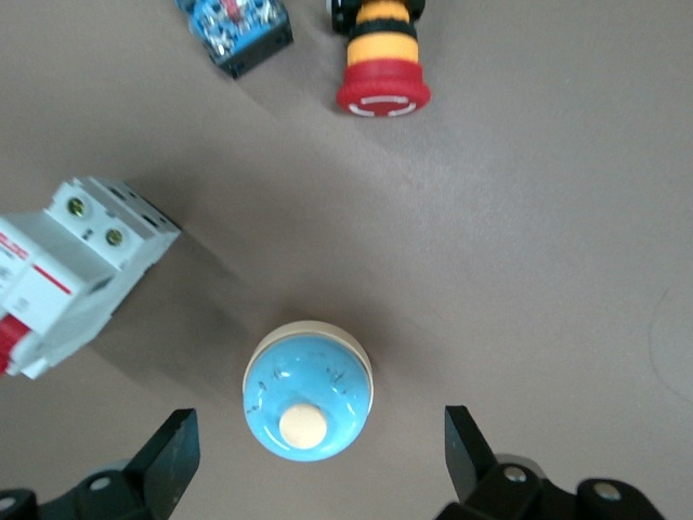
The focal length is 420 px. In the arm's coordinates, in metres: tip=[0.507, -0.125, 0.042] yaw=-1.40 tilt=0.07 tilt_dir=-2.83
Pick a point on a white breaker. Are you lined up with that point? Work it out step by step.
White breaker: pixel (76, 255)
Spot straight below the gripper: (322, 396)
Offset right in the image: about -0.086 m
Offset up in the image: about 0.066 m
Image right, in the arm's axes = (cos(yaw), sin(yaw)) = (cos(-1.40), sin(-1.40)) = (0.170, -0.985)
Image up, in the arm's axes = (-sin(yaw), cos(yaw)) = (0.985, 0.170)
Move = offset right * image right + offset up * image up = -0.086 * (0.170, -0.985) + 0.066 * (0.985, 0.170) = (0.050, 0.096) m
New position = tip + move = (0.507, -0.125) + (0.050, 0.096) = (0.557, -0.029) m
Distance to move = sqrt(0.050^2 + 0.096^2) = 0.108 m
Lined up (within 0.02 m)? 0.108 >= 0.02, so no
